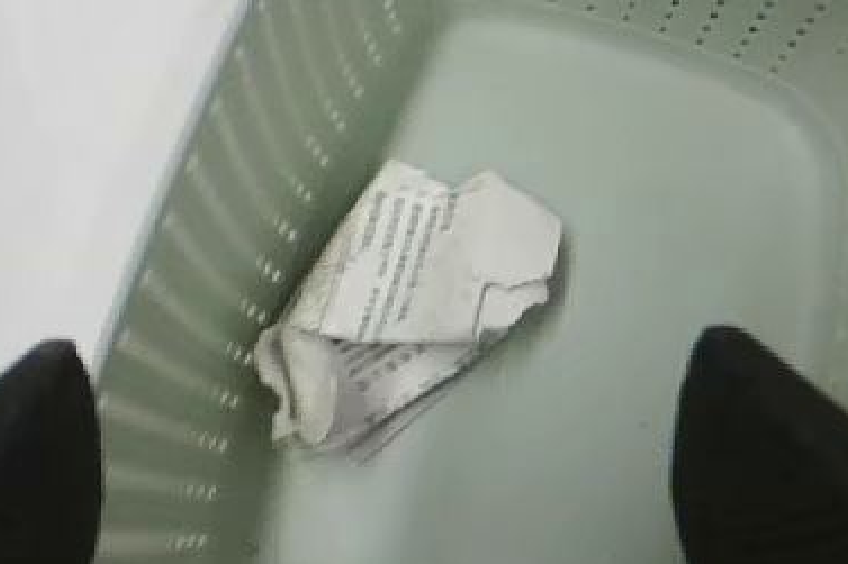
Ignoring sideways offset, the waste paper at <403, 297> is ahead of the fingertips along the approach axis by 11.9 cm.
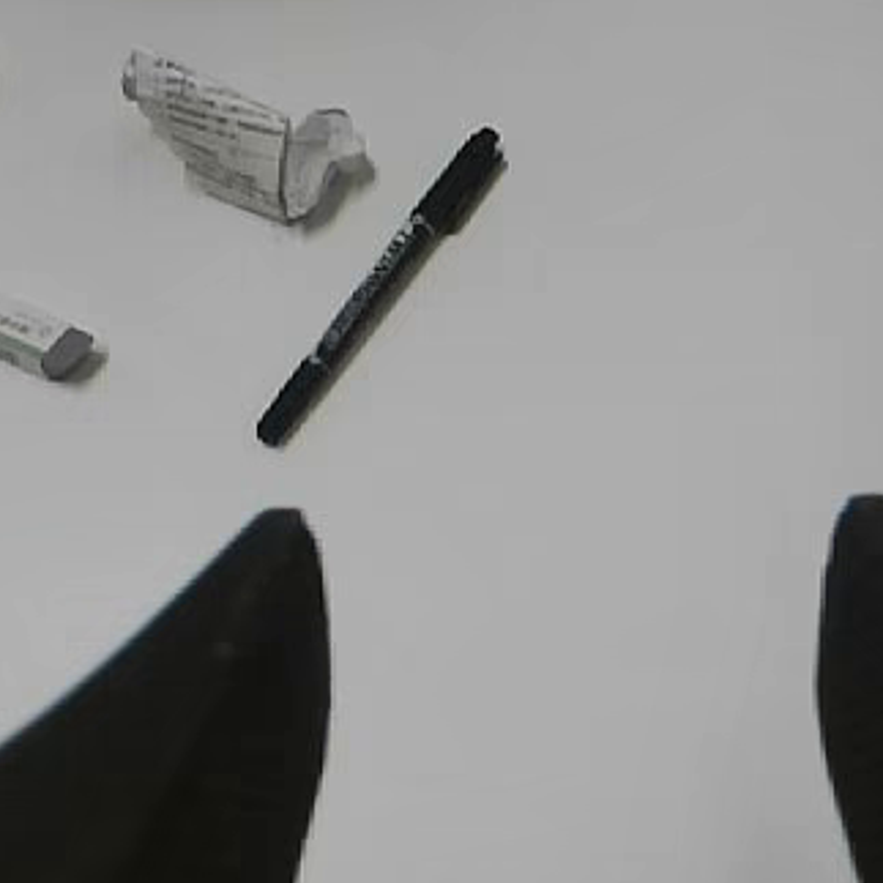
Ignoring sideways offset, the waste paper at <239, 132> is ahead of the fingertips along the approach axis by 31.4 cm.
